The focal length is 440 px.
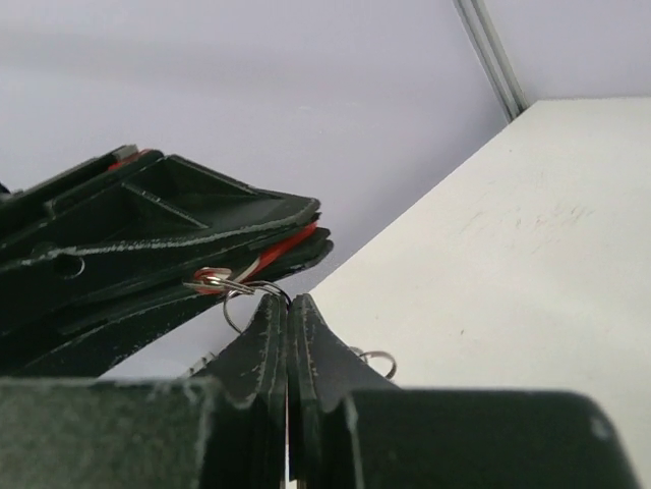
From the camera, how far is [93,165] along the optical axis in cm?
17.5

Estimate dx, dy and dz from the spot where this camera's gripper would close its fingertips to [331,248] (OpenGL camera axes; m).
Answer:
(0.017, 0.017, -0.009)

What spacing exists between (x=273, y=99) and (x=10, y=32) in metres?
0.365

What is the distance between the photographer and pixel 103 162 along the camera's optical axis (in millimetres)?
177

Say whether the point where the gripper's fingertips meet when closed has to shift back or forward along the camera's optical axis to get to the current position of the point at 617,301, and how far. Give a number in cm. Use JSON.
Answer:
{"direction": "forward", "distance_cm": 28.5}

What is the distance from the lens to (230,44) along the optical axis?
0.643 metres

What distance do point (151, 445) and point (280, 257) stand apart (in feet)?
0.399

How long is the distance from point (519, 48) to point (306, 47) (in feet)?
1.165

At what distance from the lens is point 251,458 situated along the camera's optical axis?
1.93 inches

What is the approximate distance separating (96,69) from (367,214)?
0.488 metres

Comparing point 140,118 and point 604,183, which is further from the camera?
point 140,118

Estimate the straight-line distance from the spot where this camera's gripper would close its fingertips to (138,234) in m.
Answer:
0.065

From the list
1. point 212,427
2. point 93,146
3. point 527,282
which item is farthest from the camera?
point 93,146

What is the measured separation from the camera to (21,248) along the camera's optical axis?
0.142 meters

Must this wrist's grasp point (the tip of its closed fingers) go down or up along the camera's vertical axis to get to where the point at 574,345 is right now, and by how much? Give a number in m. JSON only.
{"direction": "down", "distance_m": 0.076}

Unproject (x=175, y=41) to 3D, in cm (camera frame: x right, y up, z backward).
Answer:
(-21.9, 29.4, -61.6)

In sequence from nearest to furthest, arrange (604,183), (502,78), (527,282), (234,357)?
1. (234,357)
2. (527,282)
3. (604,183)
4. (502,78)

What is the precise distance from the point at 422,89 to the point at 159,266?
71.4 cm

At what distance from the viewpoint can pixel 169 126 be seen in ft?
2.123

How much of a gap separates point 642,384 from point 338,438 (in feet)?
1.402

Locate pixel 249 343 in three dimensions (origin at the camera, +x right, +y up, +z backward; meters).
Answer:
(-0.017, -0.022, -0.095)

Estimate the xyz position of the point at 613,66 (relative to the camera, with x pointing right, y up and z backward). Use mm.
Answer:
(403, 250, -650)

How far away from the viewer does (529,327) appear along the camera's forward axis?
46.2 centimetres

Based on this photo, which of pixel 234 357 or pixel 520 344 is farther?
pixel 520 344

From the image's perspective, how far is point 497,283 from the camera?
530 millimetres

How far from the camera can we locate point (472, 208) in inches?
26.44

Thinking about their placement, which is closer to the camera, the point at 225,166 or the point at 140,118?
the point at 140,118
